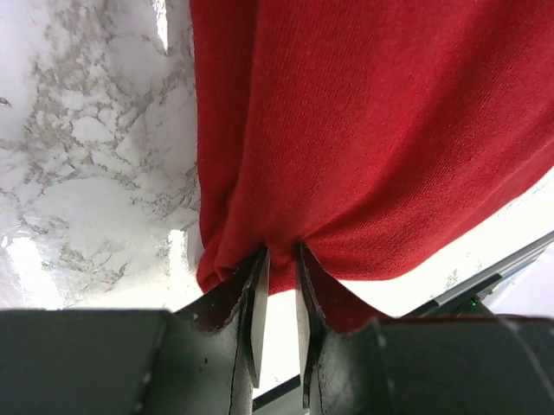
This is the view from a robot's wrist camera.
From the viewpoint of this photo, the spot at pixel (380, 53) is 106 mm away.
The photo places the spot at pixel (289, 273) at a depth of 162 mm.
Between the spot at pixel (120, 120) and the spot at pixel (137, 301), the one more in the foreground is the spot at pixel (120, 120).
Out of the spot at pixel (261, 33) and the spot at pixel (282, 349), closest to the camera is the spot at pixel (261, 33).
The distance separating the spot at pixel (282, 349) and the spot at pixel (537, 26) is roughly 241 mm.
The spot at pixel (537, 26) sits 122 mm from the camera.
